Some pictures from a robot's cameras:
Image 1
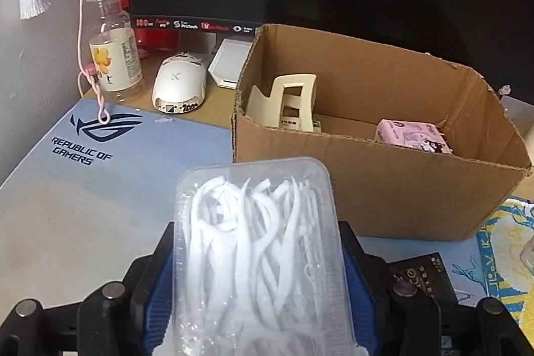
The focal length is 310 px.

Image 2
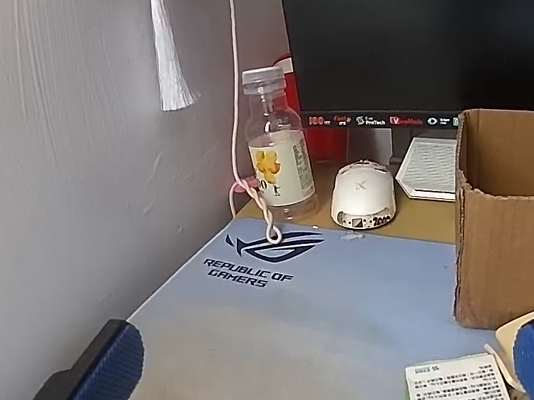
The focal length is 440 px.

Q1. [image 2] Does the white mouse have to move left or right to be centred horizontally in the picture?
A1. left

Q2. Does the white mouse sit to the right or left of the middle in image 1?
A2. left

